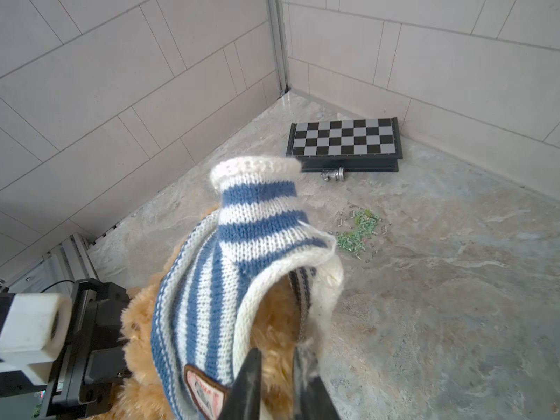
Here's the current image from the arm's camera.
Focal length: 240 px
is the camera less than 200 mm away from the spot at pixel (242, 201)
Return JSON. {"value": true}
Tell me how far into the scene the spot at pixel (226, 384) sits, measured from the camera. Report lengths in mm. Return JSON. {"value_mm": 99}
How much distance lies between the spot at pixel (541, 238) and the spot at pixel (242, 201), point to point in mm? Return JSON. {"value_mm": 551}
